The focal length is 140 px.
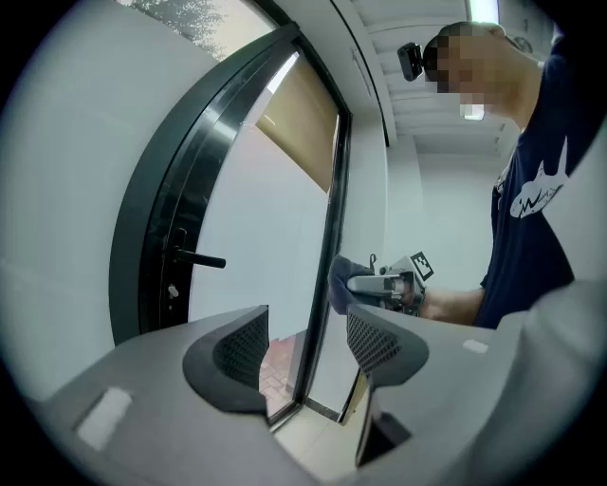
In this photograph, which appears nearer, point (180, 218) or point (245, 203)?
point (180, 218)

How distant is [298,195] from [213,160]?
0.413 meters

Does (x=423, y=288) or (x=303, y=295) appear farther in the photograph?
(x=303, y=295)

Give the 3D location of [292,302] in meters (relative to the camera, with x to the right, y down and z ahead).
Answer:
(-0.066, 0.307, 0.690)

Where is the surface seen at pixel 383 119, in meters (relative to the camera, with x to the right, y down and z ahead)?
(0.815, -1.286, 1.113)

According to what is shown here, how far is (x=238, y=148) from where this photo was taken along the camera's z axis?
39.7 cm

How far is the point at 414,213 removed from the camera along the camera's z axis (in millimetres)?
1211

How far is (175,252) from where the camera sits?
0.246m

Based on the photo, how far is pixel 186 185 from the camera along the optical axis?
265 millimetres

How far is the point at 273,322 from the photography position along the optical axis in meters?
0.581

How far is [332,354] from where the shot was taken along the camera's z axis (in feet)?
2.722

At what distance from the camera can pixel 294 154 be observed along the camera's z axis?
1.998 feet

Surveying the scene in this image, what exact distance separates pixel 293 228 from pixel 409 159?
164.4 centimetres

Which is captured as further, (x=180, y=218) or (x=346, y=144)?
(x=346, y=144)

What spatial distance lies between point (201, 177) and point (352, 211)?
2.992ft

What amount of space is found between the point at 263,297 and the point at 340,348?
710 mm

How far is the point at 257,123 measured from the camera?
1.409ft
